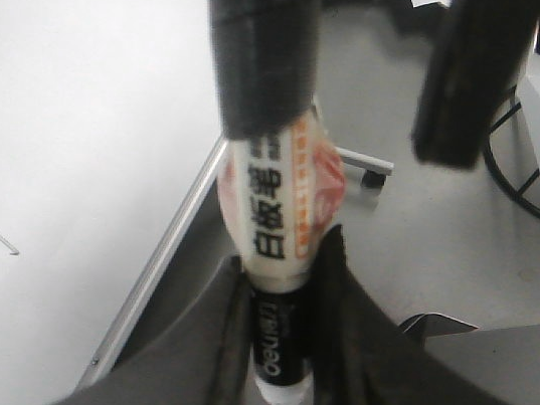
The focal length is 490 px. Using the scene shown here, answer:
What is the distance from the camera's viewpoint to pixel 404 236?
1239mm

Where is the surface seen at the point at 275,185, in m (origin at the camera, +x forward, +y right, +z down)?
(0.092, 0.001, -0.003)

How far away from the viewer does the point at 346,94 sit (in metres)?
1.511

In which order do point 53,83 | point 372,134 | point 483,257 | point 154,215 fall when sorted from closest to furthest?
point 53,83
point 154,215
point 483,257
point 372,134

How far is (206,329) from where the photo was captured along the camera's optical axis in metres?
0.082

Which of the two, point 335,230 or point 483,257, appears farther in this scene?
point 483,257

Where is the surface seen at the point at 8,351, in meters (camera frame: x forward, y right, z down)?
(0.329, -0.167, 0.095)

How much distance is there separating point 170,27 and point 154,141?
0.307 ft

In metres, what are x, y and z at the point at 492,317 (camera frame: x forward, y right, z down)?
(1.130, 0.506, 0.260)

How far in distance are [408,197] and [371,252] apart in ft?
0.643

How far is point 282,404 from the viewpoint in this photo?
127mm

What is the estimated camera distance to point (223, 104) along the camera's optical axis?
87 mm

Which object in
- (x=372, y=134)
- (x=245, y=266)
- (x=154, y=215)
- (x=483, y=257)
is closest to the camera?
(x=245, y=266)

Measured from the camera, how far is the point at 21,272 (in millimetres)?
331

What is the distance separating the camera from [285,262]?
0.103 metres

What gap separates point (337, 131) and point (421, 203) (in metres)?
0.327

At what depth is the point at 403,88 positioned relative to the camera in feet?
4.957

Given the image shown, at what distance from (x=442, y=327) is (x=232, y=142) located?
0.970 metres

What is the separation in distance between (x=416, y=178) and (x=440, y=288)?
0.313 metres

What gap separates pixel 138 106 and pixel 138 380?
1.121ft

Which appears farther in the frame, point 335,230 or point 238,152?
point 335,230

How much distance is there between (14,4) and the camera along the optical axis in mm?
314

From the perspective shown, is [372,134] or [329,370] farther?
[372,134]
